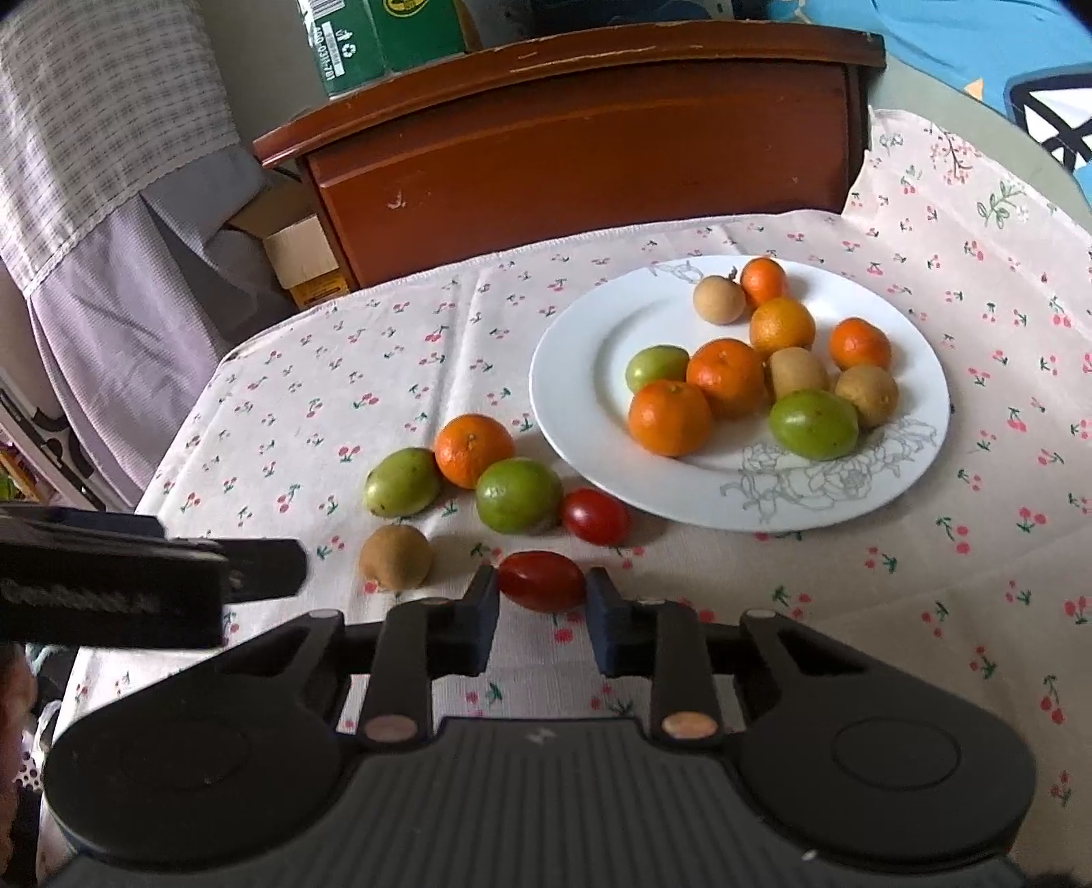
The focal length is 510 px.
**Question:** depth check: the white plate vs the brown kiwi, which is farther
**Answer:** white plate

**Question:** How far does the dark wooden cabinet lie from the point of view of this shot? (in cm) A rough figure will do. Just the number.
**Answer:** 32

**Question:** I need the width of the brown kiwi. (in cm) A rough figure will do. Just the number.
**Answer:** 3

